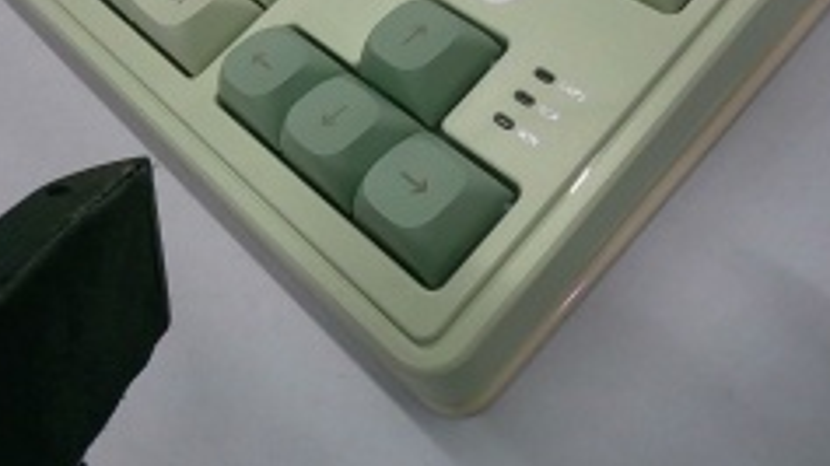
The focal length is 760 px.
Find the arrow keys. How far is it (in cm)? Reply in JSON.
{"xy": [358, 120], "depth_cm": 11.7}
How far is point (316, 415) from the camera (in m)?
0.124
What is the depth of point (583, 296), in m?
0.125
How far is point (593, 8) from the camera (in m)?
0.124
